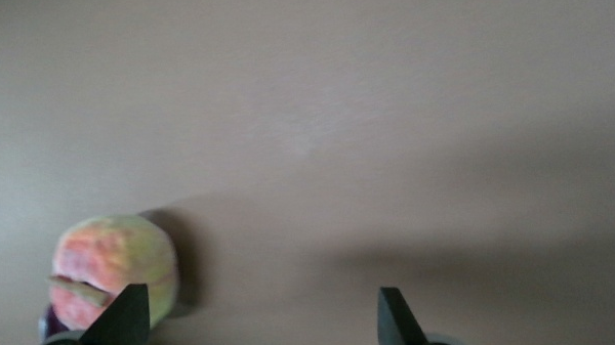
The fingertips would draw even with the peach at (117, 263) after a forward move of 6 cm.
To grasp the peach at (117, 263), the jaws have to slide left.
